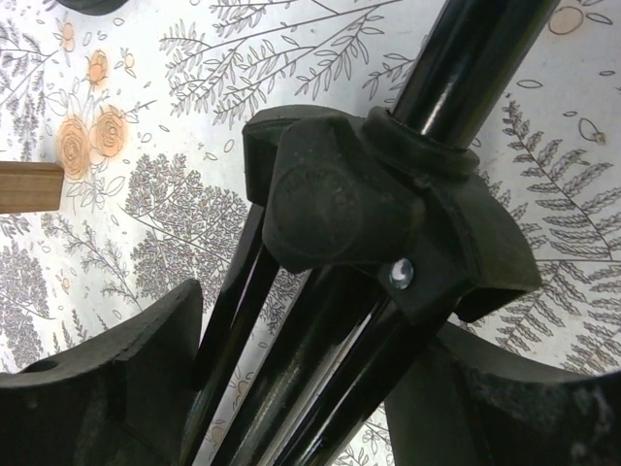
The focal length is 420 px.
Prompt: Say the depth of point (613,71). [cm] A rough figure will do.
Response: 12

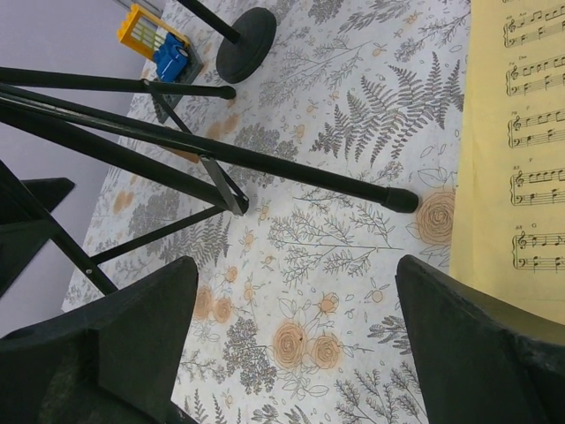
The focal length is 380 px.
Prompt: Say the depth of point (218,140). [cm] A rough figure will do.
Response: 53

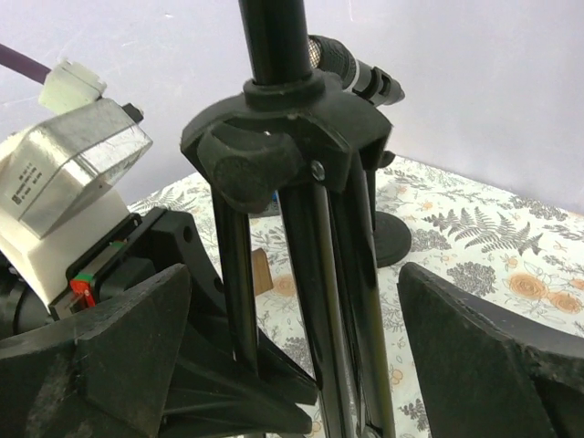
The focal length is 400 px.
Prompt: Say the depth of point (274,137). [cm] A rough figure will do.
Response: 12

